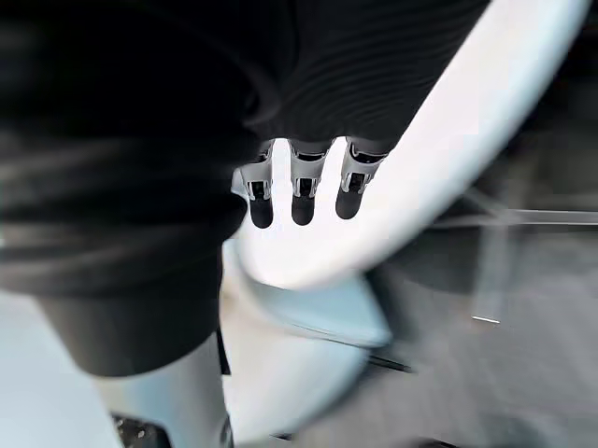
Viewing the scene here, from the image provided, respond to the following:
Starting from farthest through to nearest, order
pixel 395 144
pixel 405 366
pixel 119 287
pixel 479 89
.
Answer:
pixel 405 366 > pixel 479 89 > pixel 395 144 > pixel 119 287

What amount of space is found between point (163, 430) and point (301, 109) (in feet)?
0.284

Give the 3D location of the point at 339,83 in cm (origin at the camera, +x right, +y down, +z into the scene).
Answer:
(1.1, -3.4, 6.4)

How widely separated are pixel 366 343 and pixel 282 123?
0.739m

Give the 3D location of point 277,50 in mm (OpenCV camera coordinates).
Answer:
(-2, -34, 52)

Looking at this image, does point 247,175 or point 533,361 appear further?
point 533,361

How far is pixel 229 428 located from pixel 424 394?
763 mm

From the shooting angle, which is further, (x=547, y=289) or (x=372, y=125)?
(x=547, y=289)

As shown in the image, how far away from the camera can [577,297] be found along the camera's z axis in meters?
0.501

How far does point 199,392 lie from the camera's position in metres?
0.070

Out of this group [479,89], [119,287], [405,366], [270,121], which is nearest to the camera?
[119,287]

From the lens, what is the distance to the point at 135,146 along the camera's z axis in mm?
48

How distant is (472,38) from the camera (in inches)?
7.82

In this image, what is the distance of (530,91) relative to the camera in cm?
20.8

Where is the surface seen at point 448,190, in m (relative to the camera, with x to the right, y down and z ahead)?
(0.124, -0.034, 0.222)

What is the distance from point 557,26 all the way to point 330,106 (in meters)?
0.252

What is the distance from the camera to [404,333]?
793 mm

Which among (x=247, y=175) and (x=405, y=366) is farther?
(x=405, y=366)

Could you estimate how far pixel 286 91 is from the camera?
0.211 ft

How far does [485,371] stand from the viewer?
1.948 ft

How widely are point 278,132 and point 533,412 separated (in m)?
0.709

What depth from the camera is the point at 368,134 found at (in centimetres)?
8.9

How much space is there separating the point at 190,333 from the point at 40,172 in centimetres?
4.3
